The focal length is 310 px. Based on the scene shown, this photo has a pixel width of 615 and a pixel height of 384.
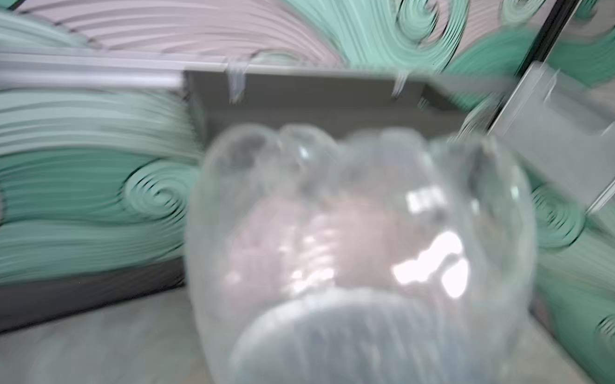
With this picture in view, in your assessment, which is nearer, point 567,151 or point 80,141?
point 80,141

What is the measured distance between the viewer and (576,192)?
22.06 inches

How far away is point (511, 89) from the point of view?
708 mm

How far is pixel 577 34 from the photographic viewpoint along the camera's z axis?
0.612 meters

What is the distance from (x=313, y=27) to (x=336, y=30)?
37 millimetres

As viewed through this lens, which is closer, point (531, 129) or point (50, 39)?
point (50, 39)

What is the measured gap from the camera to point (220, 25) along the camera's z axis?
43.9cm

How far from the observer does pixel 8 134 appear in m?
0.422

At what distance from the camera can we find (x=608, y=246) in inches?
22.95

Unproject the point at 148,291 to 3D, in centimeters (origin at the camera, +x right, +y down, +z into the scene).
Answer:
(-29.6, 18.1, 62.0)

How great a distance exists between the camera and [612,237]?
576 mm

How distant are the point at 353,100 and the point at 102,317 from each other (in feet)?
1.811

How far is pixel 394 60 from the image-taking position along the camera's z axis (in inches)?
22.27

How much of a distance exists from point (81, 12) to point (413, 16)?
0.451 metres

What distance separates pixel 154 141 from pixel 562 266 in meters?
0.881

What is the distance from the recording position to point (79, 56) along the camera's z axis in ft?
1.304

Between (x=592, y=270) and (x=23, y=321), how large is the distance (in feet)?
3.615

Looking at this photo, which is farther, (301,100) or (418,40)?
(418,40)

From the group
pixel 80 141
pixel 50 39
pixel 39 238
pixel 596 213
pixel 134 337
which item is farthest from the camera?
pixel 596 213

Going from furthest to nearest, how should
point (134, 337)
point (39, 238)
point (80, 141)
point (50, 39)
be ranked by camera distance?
point (134, 337) > point (39, 238) > point (80, 141) > point (50, 39)

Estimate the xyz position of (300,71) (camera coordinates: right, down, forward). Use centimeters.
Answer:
(-0.6, -15.8, 47.6)

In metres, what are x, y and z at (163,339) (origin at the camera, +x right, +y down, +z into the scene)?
(-0.244, 0.240, 0.551)

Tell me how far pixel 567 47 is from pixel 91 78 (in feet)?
2.742
